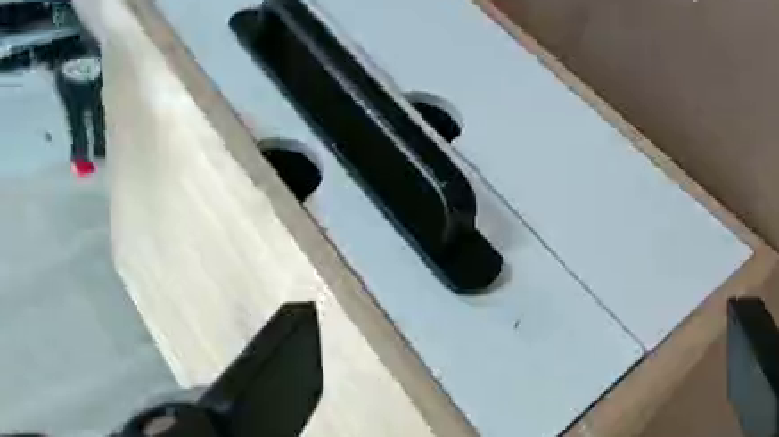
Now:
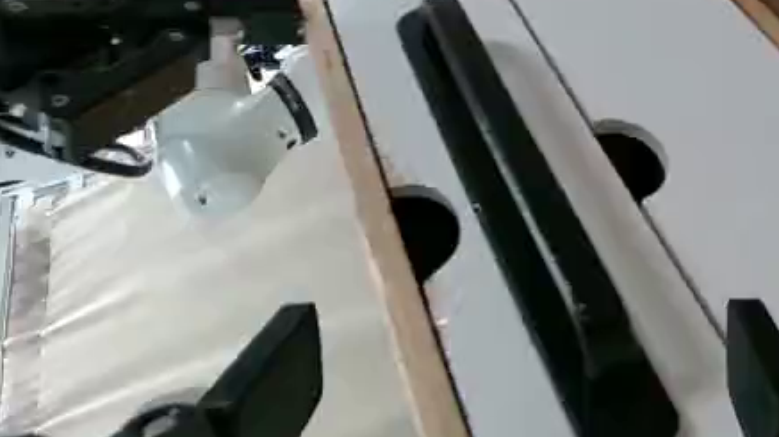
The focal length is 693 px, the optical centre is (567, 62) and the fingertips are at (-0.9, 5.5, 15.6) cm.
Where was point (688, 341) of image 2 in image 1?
[497, 219]
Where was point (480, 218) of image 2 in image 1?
[336, 154]
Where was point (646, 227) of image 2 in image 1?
[457, 157]
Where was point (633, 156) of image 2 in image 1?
[435, 117]
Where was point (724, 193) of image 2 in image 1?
[503, 135]
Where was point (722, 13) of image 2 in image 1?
[481, 22]
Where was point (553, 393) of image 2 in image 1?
[418, 256]
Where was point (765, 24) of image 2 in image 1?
[512, 30]
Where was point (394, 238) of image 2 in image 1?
[272, 171]
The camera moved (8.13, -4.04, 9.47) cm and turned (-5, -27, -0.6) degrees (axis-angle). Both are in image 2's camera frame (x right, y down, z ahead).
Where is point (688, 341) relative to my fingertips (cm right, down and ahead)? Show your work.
In image 1: (497, 219)
Lens distortion: small
Corrected for the turn = (497, 219) rotated by (5, 27, 0.6) degrees = (833, 165)
Shift in y = 165 - 341 = -176 px
Pixels from centre = 165 - 62 = 103 px
Depth = (focal length · move down - pixels from centre · move ahead) / shift = (693 · (-4.04) - 103 · 9.47) / (-176) = (-2799.72 - 975.41) / (-176) = -3775.13 / (-176) = 21.4 cm
Right of the camera = (x - centre x) · depth / focal length = (688 - 567) · 21.4 / 693 = 3.7 cm
Down from the camera = (y - centre y) · depth / focal length = (341 - 62) · 21.4 / 693 = 8.6 cm
Offset = (right, down, depth) - fingertips = (3.7, 8.6, 21.4) - (-0.9, 5.5, 15.6) = (4.6, 3.1, 5.8) cm
Between the fingers? no
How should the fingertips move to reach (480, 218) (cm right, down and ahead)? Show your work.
In image 1: (336, 154)
Lens distortion: small
Corrected for the turn = (336, 154) rotated by (5, 27, 0.6) degrees = (671, 89)
Shift in x = 671 - 480 = 191 px
Pixels from centre = 671 - 567 = 104 px
Depth = (focal length · move right - pixels from centre · move ahead) / shift = (693 · 8.13 - 104 · 9.47) / 191 = (5634.09 - 984.88) / 191 = 4649.21 / 191 = 24.3 cm
Right of the camera = (x - centre x) · depth / focal length = (480 - 567) · 24.3 / 693 = -3.1 cm
Down from the camera = (y - centre y) · depth / focal length = (218 - 62) · 24.3 / 693 = 5.5 cm
Offset = (right, down, depth) - fingertips = (-3.1, 5.5, 24.3) - (-0.9, 5.5, 15.6) = (-2.2, 0.0, 8.7) cm
Between the fingers? no
